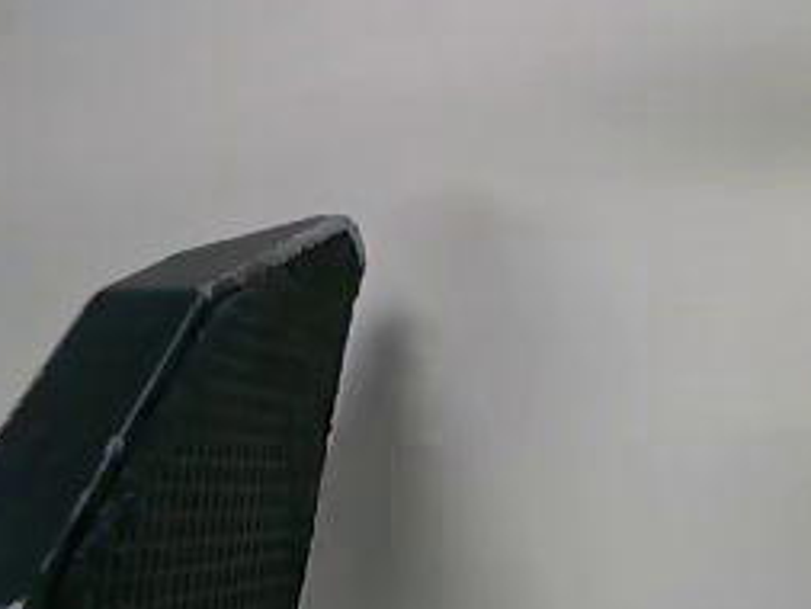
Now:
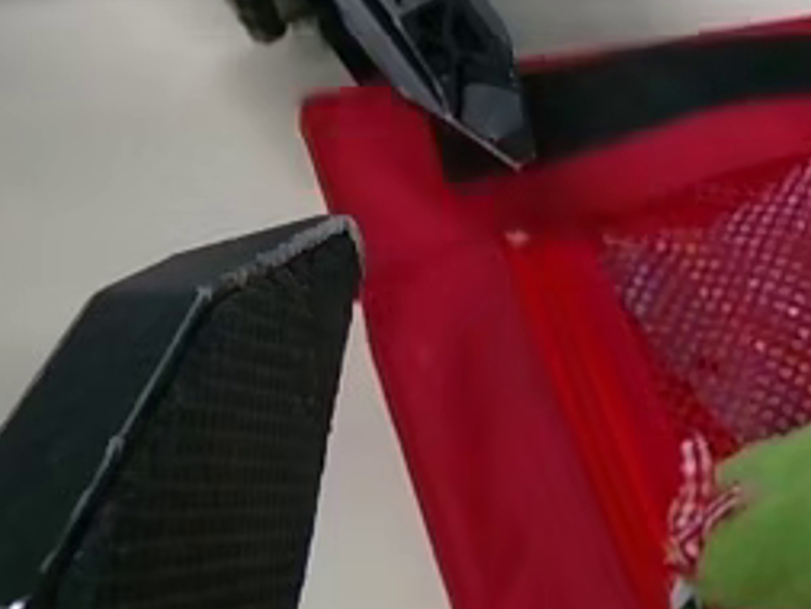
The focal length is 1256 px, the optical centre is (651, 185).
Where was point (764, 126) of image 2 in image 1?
out of view
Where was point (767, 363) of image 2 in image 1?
out of view
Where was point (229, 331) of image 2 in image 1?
on the gripper
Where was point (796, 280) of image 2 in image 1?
out of view
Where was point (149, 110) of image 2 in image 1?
out of view
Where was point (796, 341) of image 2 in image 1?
out of view
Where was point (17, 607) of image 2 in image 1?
on the gripper
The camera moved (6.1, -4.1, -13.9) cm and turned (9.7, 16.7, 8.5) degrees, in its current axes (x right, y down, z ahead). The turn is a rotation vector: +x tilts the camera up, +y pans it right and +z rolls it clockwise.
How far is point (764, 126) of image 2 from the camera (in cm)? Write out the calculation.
Same point in image 1: out of view, so can't triangulate
Depth ≈ 33.6 cm
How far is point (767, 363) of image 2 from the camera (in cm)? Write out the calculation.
Same point in image 1: out of view, so can't triangulate
Depth ≈ 28.5 cm
